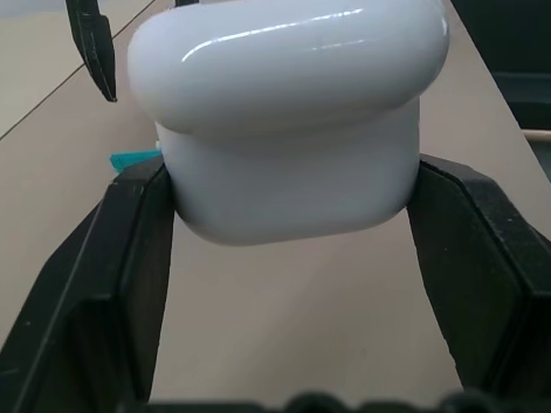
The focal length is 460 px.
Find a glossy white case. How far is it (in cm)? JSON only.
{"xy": [281, 98], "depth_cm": 7.0}
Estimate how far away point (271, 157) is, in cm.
8.3
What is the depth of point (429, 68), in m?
0.071
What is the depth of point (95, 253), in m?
0.065
